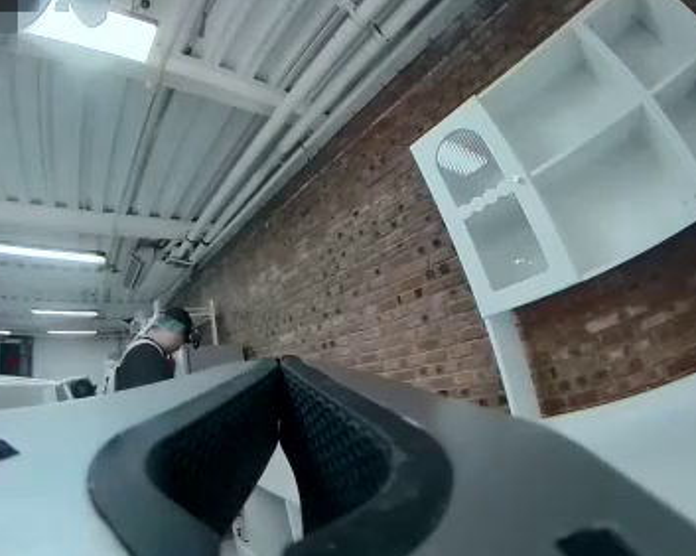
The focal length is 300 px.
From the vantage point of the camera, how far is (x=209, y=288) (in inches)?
125.15

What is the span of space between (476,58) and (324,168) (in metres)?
1.103

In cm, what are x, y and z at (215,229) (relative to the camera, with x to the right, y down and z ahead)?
(-117.8, -40.4, 246.8)

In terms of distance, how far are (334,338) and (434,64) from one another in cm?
161.9

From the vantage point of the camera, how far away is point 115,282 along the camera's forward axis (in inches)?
149.40

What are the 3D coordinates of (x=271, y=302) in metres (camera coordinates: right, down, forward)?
(-0.590, 0.206, 2.304)

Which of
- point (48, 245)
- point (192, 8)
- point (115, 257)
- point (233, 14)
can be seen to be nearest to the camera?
point (192, 8)

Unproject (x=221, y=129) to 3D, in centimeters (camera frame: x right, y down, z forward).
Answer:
(-89.9, -106.4, 183.0)

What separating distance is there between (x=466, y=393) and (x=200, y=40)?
86.10 inches

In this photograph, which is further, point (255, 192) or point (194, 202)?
point (194, 202)

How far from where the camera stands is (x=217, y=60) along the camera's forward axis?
4.153 feet

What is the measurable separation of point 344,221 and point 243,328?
1.488 metres

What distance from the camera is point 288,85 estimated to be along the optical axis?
1629mm

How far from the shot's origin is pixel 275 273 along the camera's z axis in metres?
2.265

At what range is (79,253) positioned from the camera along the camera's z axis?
221.1 centimetres

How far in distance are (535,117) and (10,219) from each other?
3799 millimetres

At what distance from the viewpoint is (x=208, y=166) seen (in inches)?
86.21

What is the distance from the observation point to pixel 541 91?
89.5cm

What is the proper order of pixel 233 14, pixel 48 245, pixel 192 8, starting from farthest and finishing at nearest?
pixel 48 245 > pixel 233 14 > pixel 192 8

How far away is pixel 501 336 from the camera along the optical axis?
95.3cm

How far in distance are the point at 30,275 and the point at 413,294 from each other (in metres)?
4.994

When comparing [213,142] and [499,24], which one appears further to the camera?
[213,142]

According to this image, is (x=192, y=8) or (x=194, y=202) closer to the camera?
(x=192, y=8)
